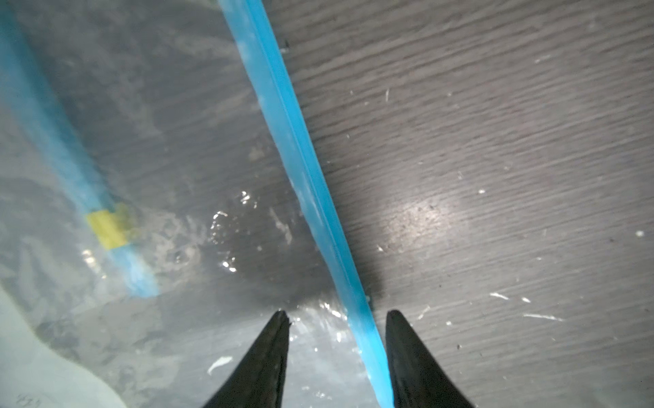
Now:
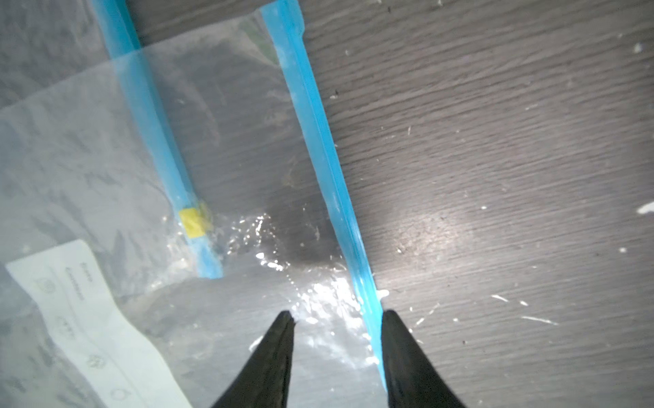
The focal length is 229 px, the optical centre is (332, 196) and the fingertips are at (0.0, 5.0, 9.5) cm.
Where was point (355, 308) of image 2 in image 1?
[341, 319]
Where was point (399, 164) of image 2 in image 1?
[375, 140]
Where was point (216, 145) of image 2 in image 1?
[134, 122]
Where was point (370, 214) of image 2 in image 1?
[342, 206]
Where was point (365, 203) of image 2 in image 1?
[335, 193]
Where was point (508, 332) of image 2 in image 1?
[508, 332]
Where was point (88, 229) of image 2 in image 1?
out of view
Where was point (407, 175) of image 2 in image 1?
[387, 155]
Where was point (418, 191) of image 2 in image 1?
[401, 175]
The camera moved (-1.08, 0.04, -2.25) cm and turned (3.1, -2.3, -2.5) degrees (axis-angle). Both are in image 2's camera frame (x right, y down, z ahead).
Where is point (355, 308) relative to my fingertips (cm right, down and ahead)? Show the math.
In image 1: (341, 319)
Lens distortion: small
With the camera's turn undone = (341, 319) rotated by (-3.1, 2.3, 2.5) degrees = (345, 336)
Parallax in y = 336 − 308 = 28 px
Pixels from centre = 336 − 196 = 140 px
Depth = (focal length × move down − pixels from centre × move ahead) / parallax = (229 × 0.04 − 140 × (-2.25)) / 28 = (9.16 − (-315)) / 28 = 324.16 / 28 = 11.6 cm
Right of the camera ≈ 1.2 cm
Down from the camera ≈ 5.3 cm
From the fingertips = (right, down, depth) − fingertips = (1.2, 5.3, 11.6) − (0.0, 5.0, 9.5) = (1.2, 0.3, 2.1) cm
Would closing now pinch that exact spot? no
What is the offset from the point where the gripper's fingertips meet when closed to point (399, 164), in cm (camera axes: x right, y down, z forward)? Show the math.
In image 1: (375, 140)
Lens distortion: small
With the camera's turn undone = (375, 140) rotated by (-3.1, 2.3, 2.5) degrees = (386, 155)
Parallax in x = 386 − 399 = -13 px
Pixels from centre = 386 − 332 = 54 px
Depth = (focal length × move right − pixels from centre × move ahead) / parallax = (229 × (-1.08) − 54 × (-2.25)) / (-13) = (-247.32 − (-121.5)) / (-13) = -125.82 / (-13) = 9.7 cm
Right of the camera = (x − centre x) × depth / focal length = (399 − 332) × 9.7 / 229 = 2.8 cm
Down from the camera = (y − centre y) × depth / focal length = (164 − 196) × 9.7 / 229 = -1.4 cm
From the fingertips = (right, down, depth) − fingertips = (2.8, -1.4, 9.7) − (0.0, 5.0, 9.5) = (2.8, -6.4, 0.2) cm
Would closing now pinch that exact spot? no
